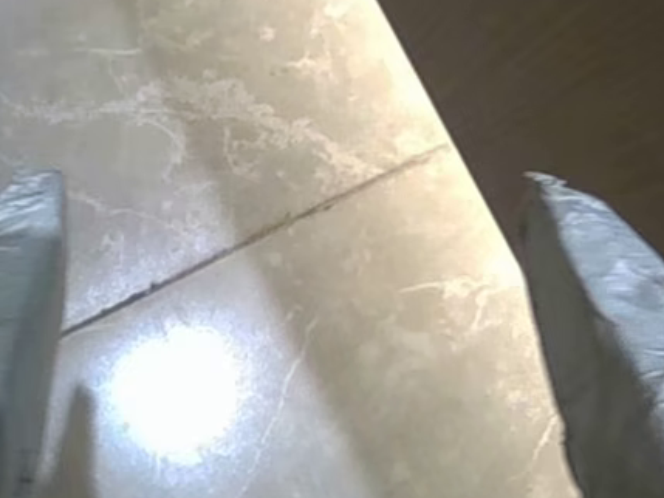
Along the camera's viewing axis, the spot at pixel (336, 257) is 68.0 cm out.
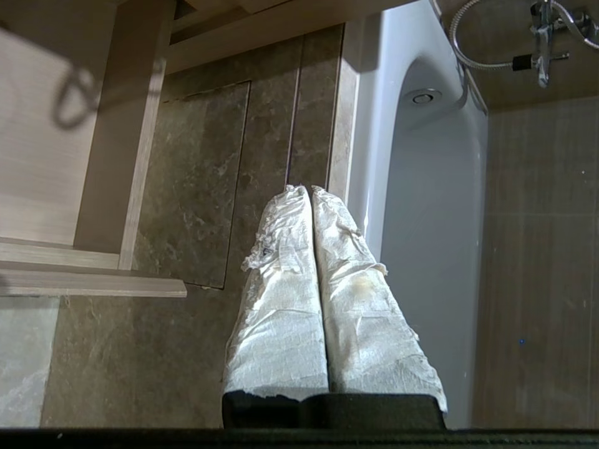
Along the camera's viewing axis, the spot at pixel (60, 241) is 53.9 cm out.
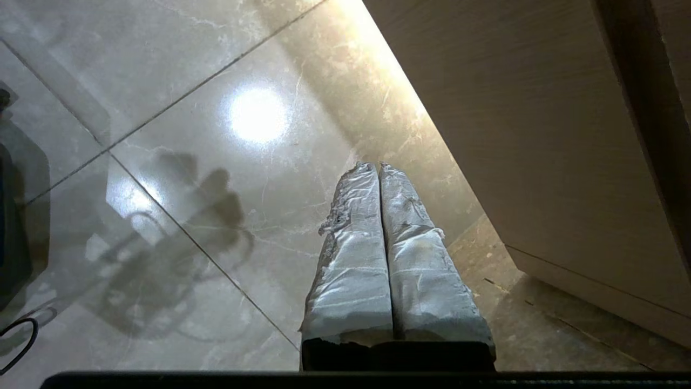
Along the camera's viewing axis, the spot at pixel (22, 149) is 52.4 cm out.
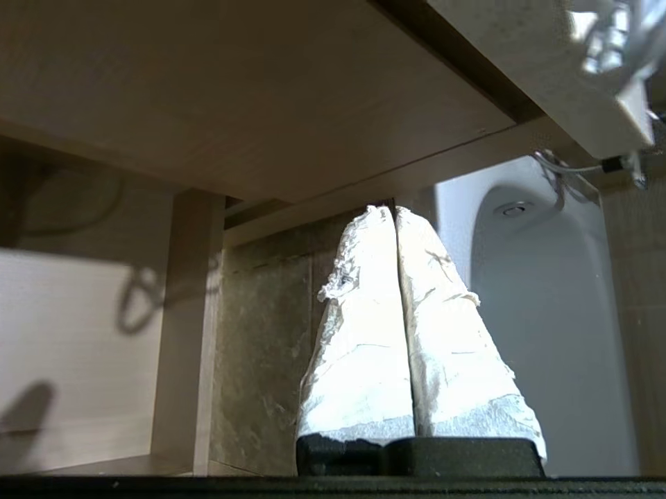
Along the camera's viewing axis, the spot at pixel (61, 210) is 58.8 cm out.
